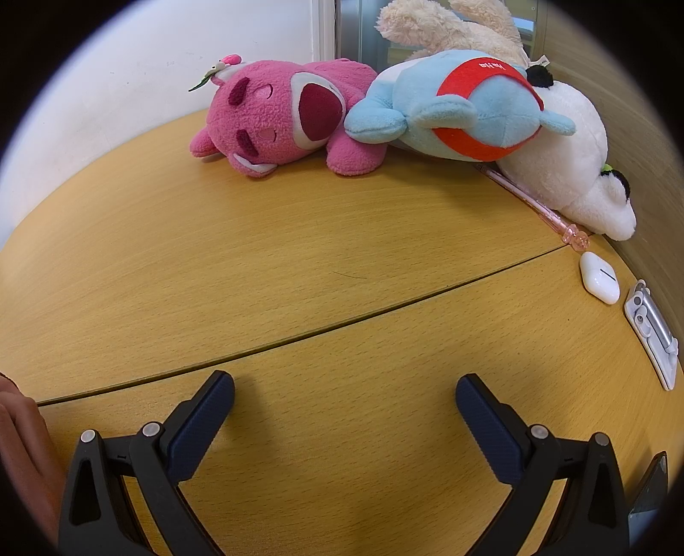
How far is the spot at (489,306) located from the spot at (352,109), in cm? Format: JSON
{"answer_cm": 19.4}
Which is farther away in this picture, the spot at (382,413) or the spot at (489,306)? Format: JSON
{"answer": "spot at (489,306)"}
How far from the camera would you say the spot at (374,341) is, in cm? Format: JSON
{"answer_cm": 12.6}
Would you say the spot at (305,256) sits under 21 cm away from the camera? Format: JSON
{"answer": true}
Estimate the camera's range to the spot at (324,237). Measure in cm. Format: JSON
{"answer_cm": 16.9}
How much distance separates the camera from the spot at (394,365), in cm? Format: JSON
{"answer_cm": 11.8}
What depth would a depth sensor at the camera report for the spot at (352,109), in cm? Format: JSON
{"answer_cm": 18.8}
